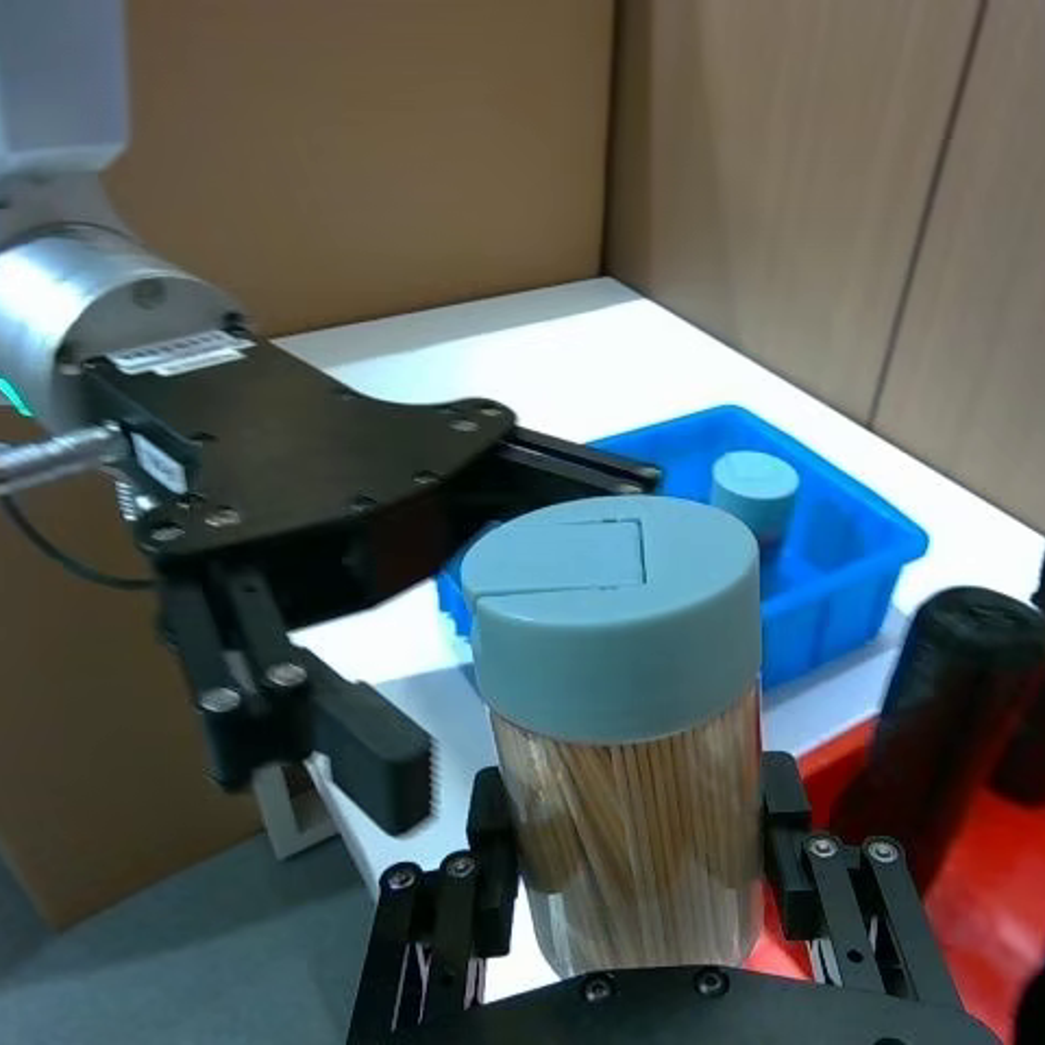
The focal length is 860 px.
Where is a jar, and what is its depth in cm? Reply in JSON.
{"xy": [612, 604], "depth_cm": 12.0}
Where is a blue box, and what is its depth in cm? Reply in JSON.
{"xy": [826, 621], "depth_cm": 45.8}
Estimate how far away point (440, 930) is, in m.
0.130
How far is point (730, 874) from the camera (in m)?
0.140
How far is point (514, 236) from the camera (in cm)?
84.9
